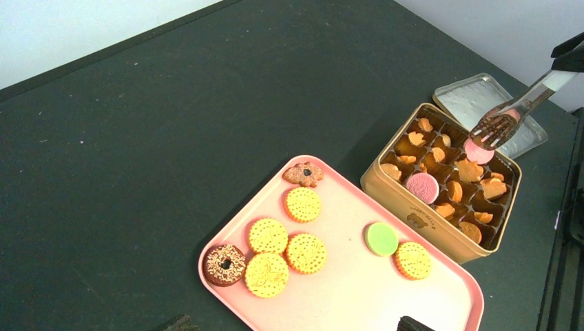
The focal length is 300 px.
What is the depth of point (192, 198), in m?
0.365
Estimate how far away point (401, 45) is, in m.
0.644
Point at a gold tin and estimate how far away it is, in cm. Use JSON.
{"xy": [416, 213], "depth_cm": 38.5}
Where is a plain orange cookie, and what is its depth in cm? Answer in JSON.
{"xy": [305, 251], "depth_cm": 34.9}
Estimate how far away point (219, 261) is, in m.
0.316
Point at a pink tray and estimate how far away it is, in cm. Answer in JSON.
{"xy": [357, 296], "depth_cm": 34.6}
